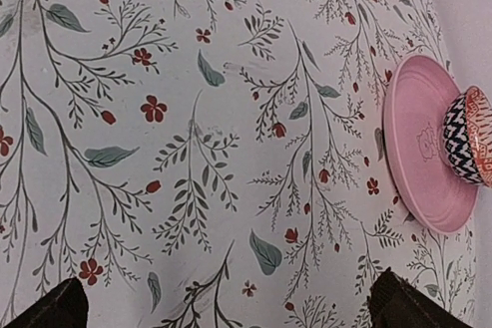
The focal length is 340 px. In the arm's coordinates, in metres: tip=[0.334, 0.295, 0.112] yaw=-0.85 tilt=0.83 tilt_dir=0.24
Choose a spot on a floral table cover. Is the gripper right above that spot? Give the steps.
Floral table cover: at (149, 70)
Spot straight below the gripper: (147, 261)
Error right in the image ≈ -0.003 m
Error up in the image ≈ 0.118 m
Image right, in the arm's axes = (cos(yaw), sin(yaw)) = (cos(-0.85), sin(-0.85)) = (0.660, -0.751)
Image up, in the arm's axes = (-sin(yaw), cos(yaw)) = (0.751, 0.660)
Move = error right * image right + error up * image up = -0.003 * (0.660, -0.751) + 0.118 * (0.751, 0.660) = (0.087, 0.080) m
Goal = tip + move = (0.334, 0.295) + (0.087, 0.080) = (0.421, 0.375) m
Distance to move = sqrt(0.087^2 + 0.080^2) = 0.118 m
Lined up (within 0.02 m)? 0.118 >= 0.02, so no
